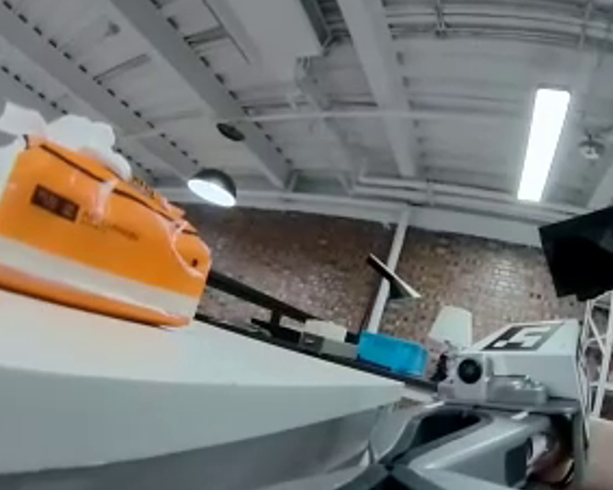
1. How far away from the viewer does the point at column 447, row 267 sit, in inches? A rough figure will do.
125 inches.
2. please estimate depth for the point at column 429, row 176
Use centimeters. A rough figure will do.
353 centimeters.
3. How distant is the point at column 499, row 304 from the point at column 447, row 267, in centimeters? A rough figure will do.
67 centimeters.
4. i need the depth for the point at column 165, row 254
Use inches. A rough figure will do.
10 inches.
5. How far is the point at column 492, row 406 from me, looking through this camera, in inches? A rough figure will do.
6 inches.
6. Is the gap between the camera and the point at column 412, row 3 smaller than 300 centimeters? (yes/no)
Yes.
